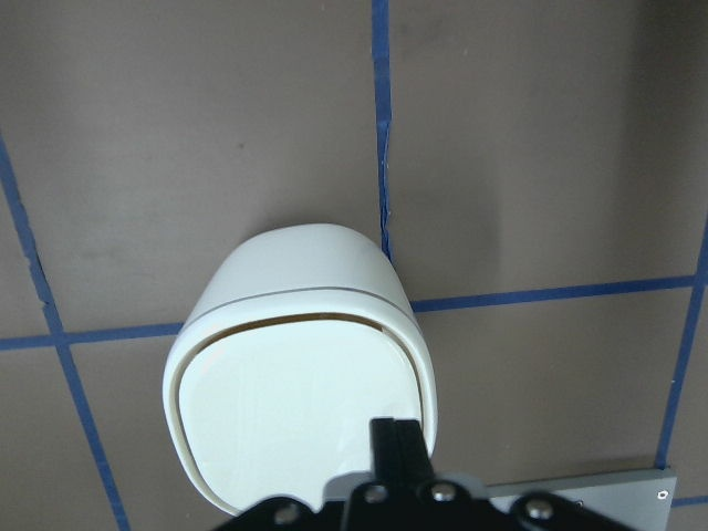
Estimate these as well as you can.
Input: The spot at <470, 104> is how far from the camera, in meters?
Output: About 0.326 meters.
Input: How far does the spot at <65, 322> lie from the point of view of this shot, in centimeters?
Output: Depth: 36.9 centimeters.
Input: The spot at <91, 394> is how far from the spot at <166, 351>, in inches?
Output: They're about 2.8 inches apart.
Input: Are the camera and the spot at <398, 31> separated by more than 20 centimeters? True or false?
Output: true
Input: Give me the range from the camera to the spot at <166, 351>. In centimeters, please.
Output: Roughly 38.4 centimeters.
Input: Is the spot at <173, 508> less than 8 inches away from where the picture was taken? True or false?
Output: false
